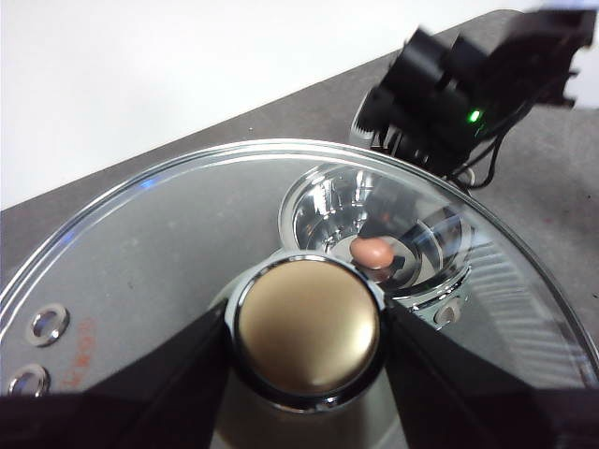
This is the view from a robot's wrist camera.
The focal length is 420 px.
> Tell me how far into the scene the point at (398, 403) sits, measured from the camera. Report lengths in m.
0.109
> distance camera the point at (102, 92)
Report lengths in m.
0.716
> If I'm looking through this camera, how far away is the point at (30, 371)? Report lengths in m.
0.183
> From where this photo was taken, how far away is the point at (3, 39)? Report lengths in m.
0.590
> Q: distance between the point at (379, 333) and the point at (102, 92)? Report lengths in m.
0.748
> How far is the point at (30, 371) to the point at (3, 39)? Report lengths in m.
0.602
